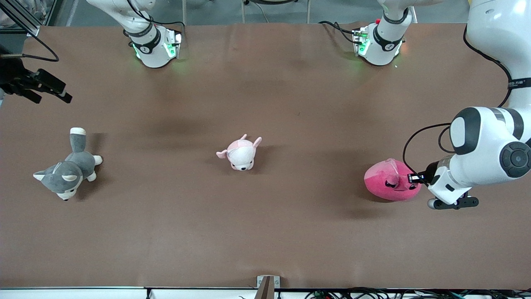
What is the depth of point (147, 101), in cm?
123.4
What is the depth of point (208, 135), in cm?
116.9
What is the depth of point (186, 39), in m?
1.350
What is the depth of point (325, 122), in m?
1.178
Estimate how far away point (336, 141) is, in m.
1.147
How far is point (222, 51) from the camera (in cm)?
132.3
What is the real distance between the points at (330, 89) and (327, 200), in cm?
50.3
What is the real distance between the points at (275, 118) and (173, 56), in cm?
58.5
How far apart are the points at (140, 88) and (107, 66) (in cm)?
22.3
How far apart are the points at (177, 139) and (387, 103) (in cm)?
92.7
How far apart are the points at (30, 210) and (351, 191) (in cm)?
125.6
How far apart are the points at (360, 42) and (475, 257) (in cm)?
99.2
